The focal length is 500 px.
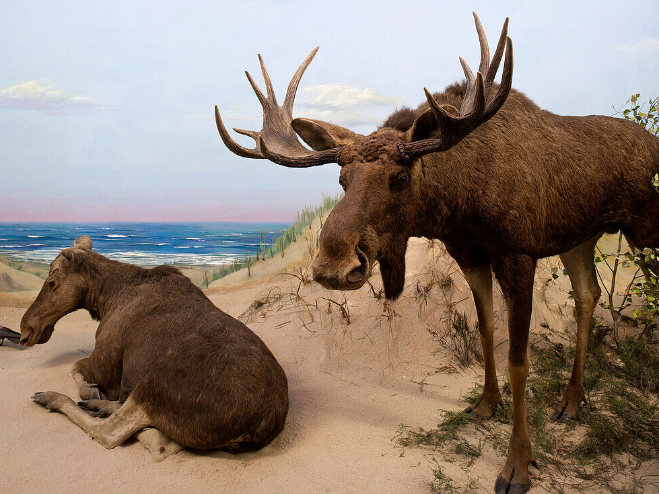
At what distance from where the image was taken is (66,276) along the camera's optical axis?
13.1 ft

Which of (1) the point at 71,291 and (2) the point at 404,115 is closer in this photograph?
(2) the point at 404,115

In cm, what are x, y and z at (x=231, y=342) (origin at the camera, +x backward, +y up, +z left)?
(-306, -59, 60)

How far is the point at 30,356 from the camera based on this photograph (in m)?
4.56

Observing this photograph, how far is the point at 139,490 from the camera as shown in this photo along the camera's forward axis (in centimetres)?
253

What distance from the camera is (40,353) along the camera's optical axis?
4.62 meters

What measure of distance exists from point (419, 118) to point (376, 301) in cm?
279

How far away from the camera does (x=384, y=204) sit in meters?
2.40

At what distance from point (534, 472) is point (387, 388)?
1.39 m

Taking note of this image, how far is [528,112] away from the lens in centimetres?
300

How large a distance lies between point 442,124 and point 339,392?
2.37 meters

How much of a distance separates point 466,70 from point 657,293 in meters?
1.70

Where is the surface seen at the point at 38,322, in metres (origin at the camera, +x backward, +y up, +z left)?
(-4.02, -0.61, 2.33)

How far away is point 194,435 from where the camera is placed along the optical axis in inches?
110

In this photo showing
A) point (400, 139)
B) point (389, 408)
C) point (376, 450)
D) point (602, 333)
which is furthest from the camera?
point (602, 333)

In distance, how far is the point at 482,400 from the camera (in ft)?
11.3

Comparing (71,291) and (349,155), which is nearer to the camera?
(349,155)

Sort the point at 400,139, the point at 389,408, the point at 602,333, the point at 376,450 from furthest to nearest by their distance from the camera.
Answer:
the point at 602,333
the point at 389,408
the point at 376,450
the point at 400,139

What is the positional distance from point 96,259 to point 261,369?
201cm

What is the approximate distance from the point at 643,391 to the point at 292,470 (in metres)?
2.72

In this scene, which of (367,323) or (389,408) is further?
(367,323)

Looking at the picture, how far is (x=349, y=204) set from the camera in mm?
2323

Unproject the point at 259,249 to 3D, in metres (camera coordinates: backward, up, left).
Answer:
(-6.96, -0.03, 0.98)
